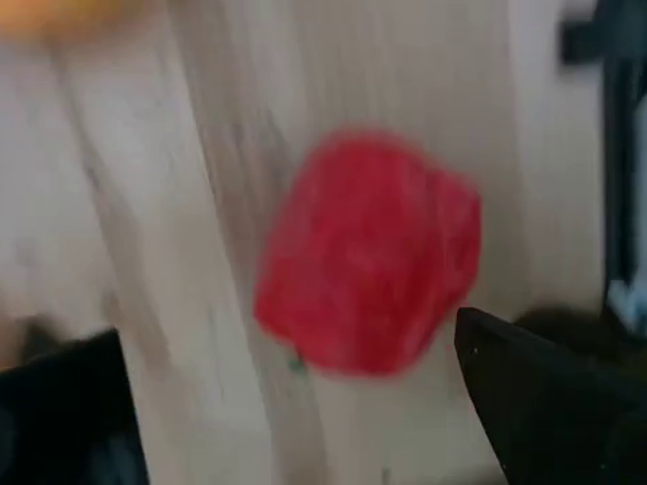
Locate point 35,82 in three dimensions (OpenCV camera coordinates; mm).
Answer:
(-113, -63, 170)

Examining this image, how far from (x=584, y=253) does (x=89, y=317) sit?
0.244 meters

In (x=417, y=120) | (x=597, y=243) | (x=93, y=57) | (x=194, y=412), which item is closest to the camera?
(x=194, y=412)

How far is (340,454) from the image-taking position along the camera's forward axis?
22.5cm

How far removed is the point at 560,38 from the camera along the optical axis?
204 mm

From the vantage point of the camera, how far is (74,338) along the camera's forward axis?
0.190 m

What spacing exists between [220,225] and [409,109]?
0.326 feet

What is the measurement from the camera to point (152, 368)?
0.199m

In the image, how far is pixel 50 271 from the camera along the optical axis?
18.4cm

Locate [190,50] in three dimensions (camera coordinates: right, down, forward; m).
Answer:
(-0.054, -0.078, 0.178)

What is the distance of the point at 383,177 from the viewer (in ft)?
0.527

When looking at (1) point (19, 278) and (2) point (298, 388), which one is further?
(2) point (298, 388)

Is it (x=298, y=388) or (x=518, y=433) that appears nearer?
(x=518, y=433)

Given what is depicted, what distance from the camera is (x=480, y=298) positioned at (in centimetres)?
22.2

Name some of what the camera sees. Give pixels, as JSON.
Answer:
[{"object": "red pepper", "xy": [370, 252]}]

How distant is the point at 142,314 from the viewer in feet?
0.637

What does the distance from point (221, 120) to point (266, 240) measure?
55 millimetres

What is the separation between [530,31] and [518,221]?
8.8 cm
